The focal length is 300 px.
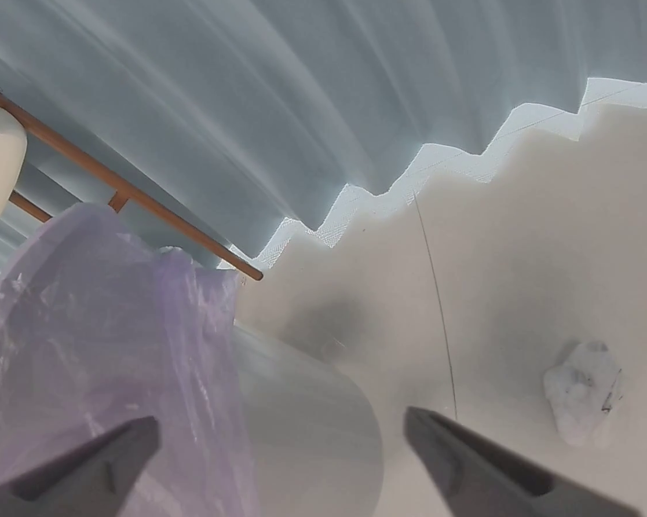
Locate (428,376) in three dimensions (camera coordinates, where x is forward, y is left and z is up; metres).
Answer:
(0.398, -0.152, -0.164)

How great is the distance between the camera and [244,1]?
32.3 cm

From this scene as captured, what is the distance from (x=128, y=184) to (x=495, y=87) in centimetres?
70.8

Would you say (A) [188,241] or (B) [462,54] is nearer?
(B) [462,54]

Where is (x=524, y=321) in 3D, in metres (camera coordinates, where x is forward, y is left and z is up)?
(0.366, -0.275, -0.082)

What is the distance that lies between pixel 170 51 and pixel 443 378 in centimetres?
63.8

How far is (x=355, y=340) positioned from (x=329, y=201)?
31.9 centimetres

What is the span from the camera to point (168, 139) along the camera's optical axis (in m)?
0.55

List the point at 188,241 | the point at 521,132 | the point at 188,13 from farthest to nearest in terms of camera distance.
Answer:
the point at 188,241, the point at 521,132, the point at 188,13

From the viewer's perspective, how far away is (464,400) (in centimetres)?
35.4

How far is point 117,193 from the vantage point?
485 millimetres

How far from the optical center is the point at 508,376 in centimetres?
34.0

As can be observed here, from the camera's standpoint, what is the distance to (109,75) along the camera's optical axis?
43.3 centimetres

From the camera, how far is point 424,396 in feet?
1.26

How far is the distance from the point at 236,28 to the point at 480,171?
48.8 cm

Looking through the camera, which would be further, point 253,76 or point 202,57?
point 253,76

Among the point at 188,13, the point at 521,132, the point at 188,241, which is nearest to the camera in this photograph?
the point at 188,13

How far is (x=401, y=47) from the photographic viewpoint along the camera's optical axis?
430 millimetres

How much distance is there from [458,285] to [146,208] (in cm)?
56.6

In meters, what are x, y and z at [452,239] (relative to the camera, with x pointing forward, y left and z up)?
(0.499, -0.222, 0.034)

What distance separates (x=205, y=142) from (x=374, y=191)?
0.37 m

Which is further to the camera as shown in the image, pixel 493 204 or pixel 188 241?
pixel 188 241

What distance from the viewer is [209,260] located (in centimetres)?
83.2
